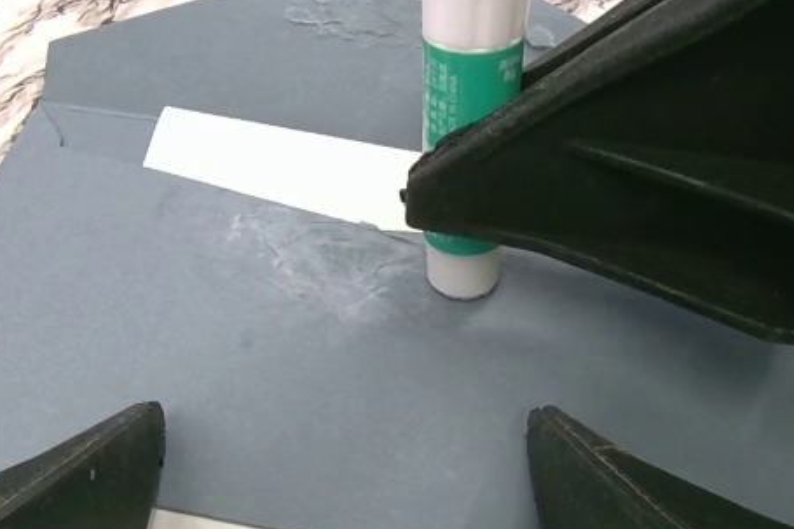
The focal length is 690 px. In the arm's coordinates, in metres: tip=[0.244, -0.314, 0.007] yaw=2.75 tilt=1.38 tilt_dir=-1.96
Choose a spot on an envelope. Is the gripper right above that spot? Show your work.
Envelope: at (349, 405)
Where the gripper would land: (342, 431)
Gap right in the image ≈ 0.002 m
Gap up in the image ≈ 0.006 m
Image right, in the arm's axes = (cos(yaw), sin(yaw)) = (cos(2.75), sin(2.75)) = (-0.924, 0.382)
Image up, in the arm's axes = (-sin(yaw), cos(yaw)) = (-0.382, -0.924)
Move = gap right × image right + gap up × image up = 0.002 × (-0.924, 0.382) + 0.006 × (-0.382, -0.924) = (-0.004, -0.005) m
Goal = tip + move = (0.244, -0.314) + (-0.004, -0.005) = (0.240, -0.319) m
Distance to move = √((-0.004)² + (-0.005)²) = 0.006 m
Lined up (within 0.02 m)? 0.006 < 0.02, so yes
